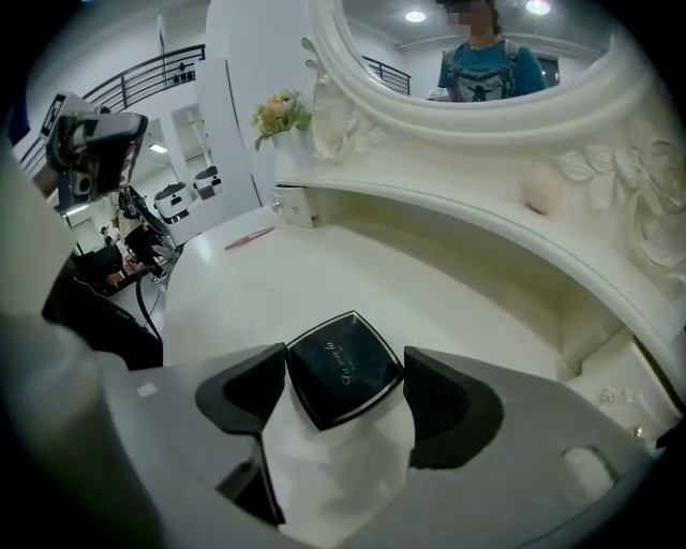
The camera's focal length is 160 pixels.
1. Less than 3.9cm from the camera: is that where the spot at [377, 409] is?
no
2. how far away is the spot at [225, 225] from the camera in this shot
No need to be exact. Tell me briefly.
Roughly 40cm.
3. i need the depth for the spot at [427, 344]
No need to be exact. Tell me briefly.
Roughly 12cm.
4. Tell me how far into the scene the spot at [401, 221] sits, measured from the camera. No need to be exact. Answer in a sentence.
Its depth is about 27cm.
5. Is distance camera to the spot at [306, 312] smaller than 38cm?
yes
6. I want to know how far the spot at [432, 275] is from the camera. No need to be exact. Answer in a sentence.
It's about 17cm away.
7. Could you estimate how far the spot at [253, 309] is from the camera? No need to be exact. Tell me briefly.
Estimated at 16cm.
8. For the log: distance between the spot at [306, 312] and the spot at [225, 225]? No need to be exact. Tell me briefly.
About 43cm, straight-line.
